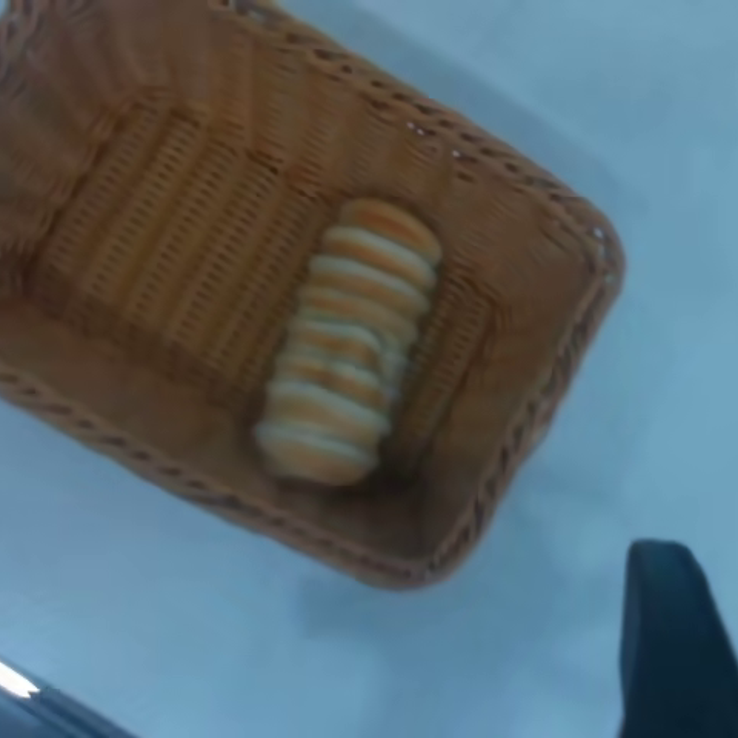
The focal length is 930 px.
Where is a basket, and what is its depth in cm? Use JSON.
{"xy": [165, 152], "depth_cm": 48.9}
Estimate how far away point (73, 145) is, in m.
0.472
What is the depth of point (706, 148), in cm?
54.0
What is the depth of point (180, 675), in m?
0.474
